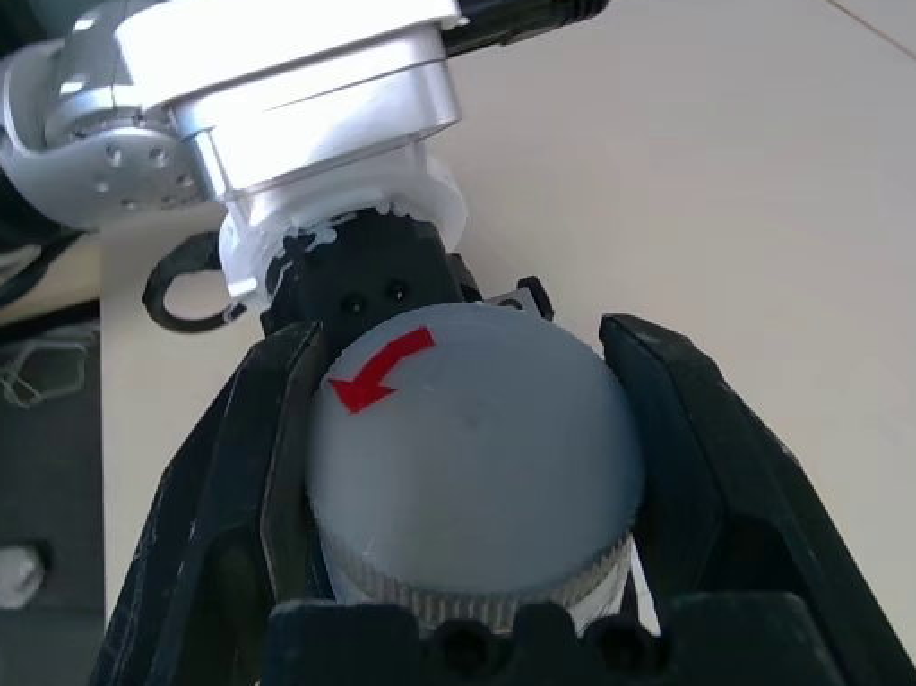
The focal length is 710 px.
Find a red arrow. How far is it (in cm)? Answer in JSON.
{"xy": [357, 393], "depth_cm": 10.8}
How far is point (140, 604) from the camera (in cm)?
6.8
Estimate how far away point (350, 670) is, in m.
0.057
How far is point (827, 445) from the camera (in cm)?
28.5
